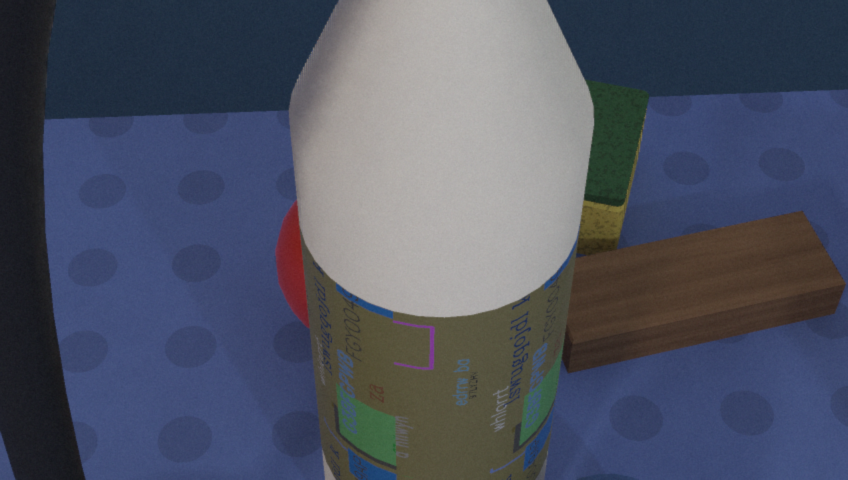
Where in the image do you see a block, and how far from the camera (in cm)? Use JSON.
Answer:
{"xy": [697, 290], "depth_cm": 51.3}

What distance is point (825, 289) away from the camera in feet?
1.693

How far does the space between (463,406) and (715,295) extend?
0.559ft

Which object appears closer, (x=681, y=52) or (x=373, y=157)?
(x=373, y=157)

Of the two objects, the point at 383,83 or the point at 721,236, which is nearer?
the point at 383,83

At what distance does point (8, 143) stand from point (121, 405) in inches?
12.71

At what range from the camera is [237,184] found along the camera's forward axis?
575 mm

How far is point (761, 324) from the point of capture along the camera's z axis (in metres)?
0.523

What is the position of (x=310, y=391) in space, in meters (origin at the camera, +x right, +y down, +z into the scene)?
(-0.042, 0.056, 0.508)

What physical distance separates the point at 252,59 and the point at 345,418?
636 millimetres

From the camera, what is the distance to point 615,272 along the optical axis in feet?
1.703

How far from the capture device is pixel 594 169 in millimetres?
529

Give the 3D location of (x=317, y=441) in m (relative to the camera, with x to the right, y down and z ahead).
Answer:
(-0.039, 0.073, 0.494)

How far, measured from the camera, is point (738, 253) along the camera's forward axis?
525 millimetres

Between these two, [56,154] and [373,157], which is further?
[56,154]

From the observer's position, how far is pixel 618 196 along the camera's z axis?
0.520 metres

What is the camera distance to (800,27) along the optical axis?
1007mm

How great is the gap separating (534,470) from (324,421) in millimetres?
69
